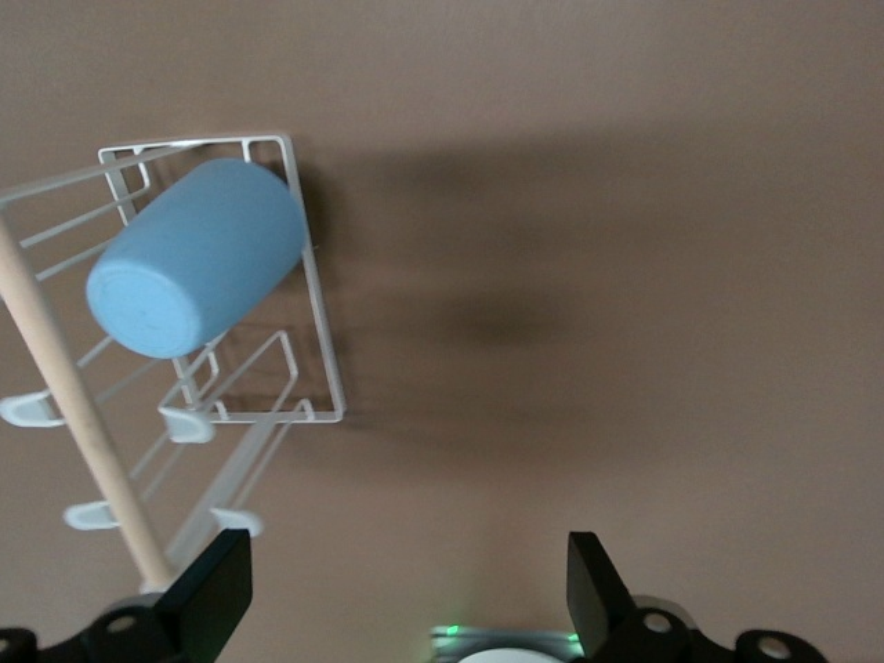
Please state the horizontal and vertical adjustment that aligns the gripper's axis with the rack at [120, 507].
6.4 in to the left and 1.5 in down
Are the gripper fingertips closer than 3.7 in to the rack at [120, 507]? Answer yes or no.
no
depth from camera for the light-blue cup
10.6 in
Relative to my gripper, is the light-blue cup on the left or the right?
left
